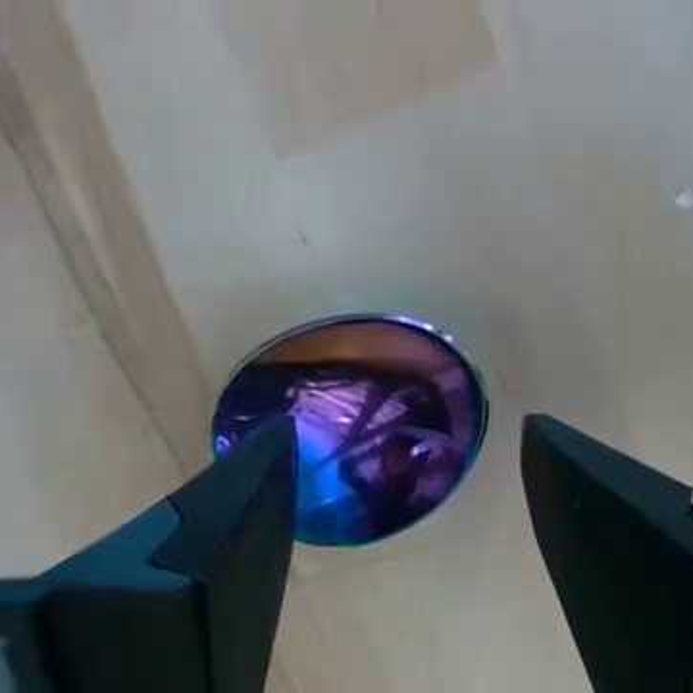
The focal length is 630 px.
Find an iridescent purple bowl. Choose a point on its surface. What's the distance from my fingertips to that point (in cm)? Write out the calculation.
Where the fingertips would meet: at (423, 448), depth ~ 10.9 cm
Iridescent purple bowl: at (370, 376), depth ~ 11.4 cm
Forward = object depth - fingertip depth = 11.4 - 10.9 = 0.5 cm
Right of the fingertips ~ -0.9 cm
Down from the fingertips ~ -1.2 cm
Distance = sqrt(forward**2 + right**2 + down**2) = sqrt(0.5**2 + (-0.9)**2 + (-1.2)**2) = 1.6 cm
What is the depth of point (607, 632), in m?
0.078
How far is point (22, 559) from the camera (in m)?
0.151
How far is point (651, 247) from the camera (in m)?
0.113
